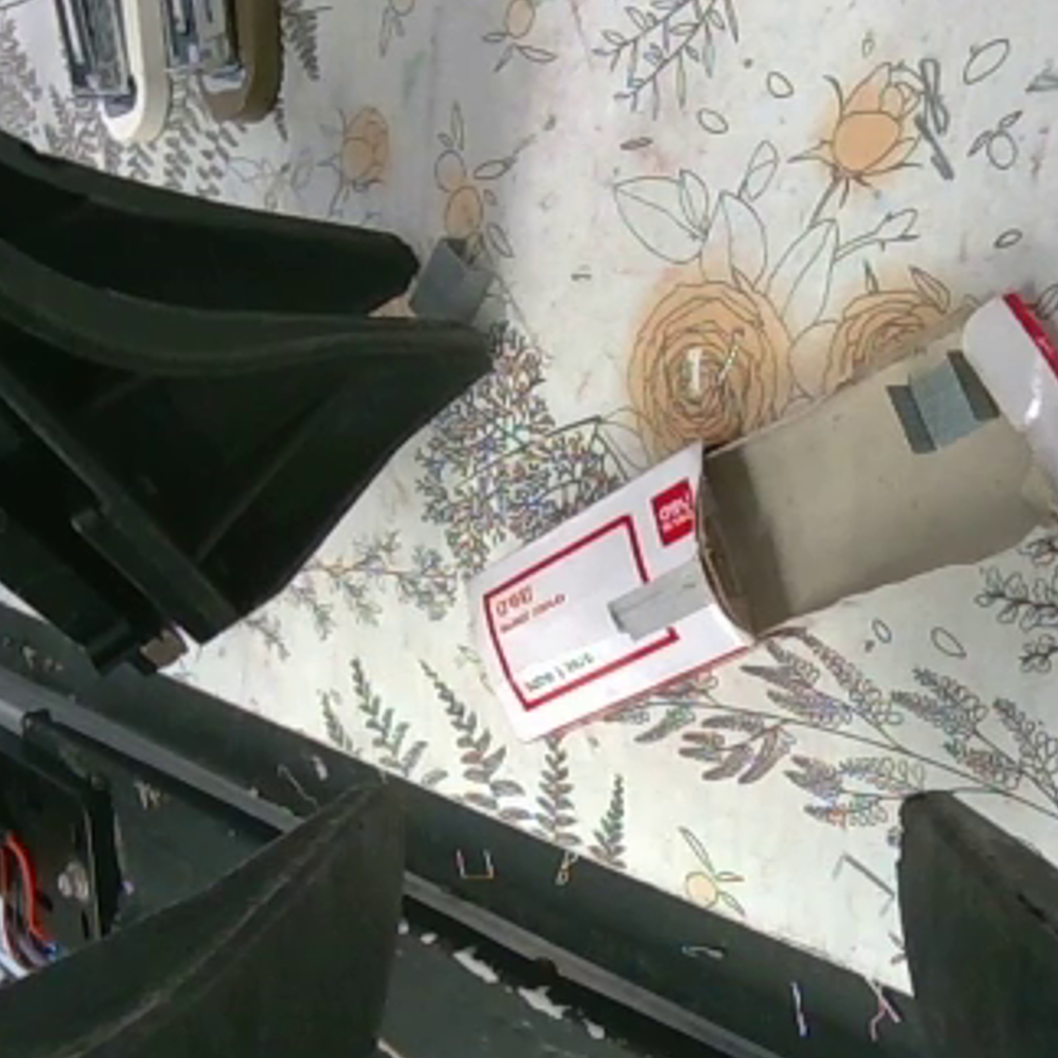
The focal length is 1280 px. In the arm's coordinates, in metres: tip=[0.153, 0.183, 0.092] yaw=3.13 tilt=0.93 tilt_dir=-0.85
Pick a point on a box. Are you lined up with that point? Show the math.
Box: at (938, 458)
Spot straight below the gripper: (1011, 678)
Offset right in the picture ≈ -0.012 m
Offset up in the picture ≈ 0.037 m
Picture right, in the arm's axes = (cos(yaw), sin(yaw)) = (cos(3.13), sin(3.13)) = (-1.000, 0.012)
Picture up, in the arm's axes = (-sin(yaw), cos(yaw)) = (-0.012, -1.000)
Move = offset right · picture right + offset up · picture up = -0.012 · (-1.000, 0.012) + 0.037 · (-0.012, -1.000) = (0.012, -0.037) m
Goal = tip + move = (0.153, 0.183) + (0.012, -0.037) = (0.165, 0.146) m
Length of the move = √(0.012² + (-0.037)²) = 0.039 m
Lined up (within 0.02 m)? 0.039 ≥ 0.02, so no
